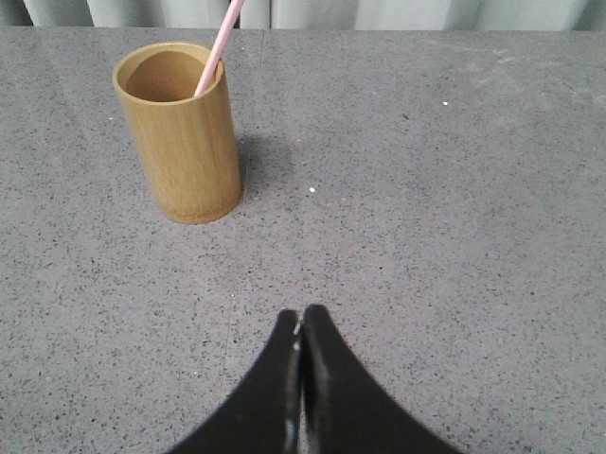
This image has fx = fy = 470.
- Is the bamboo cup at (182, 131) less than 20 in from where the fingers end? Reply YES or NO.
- YES
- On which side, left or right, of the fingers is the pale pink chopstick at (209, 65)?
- Left, as far as I can tell.
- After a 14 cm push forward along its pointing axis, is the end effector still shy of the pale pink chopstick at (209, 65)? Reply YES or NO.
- YES
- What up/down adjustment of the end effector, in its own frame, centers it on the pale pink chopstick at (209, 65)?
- It's 2.1 in up in the gripper's frame.
